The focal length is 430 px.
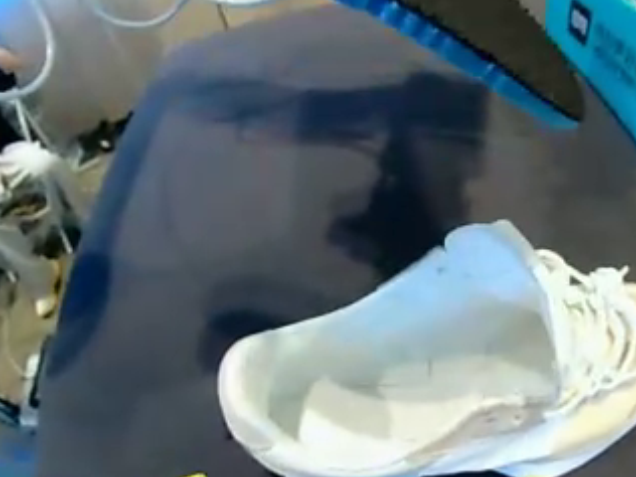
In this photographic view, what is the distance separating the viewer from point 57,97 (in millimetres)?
1885

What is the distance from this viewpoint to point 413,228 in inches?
13.64

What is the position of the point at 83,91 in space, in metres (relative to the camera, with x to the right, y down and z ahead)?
(-1.218, -0.825, 1.890)

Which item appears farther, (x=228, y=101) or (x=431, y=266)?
(x=228, y=101)

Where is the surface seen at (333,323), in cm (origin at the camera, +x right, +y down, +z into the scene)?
(0.7, 4.2, 21.1)

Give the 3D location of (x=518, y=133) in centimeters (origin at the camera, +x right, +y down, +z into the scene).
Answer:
(20.2, -11.8, 39.9)

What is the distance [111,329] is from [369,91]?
1.268ft

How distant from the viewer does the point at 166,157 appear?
50.9 cm

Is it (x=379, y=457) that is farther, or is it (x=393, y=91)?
(x=393, y=91)

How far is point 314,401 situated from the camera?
240 mm

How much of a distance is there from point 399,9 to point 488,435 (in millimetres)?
157

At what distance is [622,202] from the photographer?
319 mm

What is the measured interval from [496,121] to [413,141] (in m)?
0.096

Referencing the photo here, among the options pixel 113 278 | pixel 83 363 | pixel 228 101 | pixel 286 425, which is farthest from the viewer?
pixel 228 101

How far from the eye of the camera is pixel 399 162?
40.2cm

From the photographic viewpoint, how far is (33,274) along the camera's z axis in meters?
1.476

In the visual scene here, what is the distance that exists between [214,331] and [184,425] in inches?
3.13

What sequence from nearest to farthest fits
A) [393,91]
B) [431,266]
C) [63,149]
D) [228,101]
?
[431,266] < [393,91] < [228,101] < [63,149]

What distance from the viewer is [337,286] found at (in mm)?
327

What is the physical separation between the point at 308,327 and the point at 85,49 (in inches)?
83.34

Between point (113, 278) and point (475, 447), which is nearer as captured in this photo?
point (475, 447)

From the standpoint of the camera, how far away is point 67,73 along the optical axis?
1.777 meters

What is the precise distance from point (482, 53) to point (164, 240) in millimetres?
391
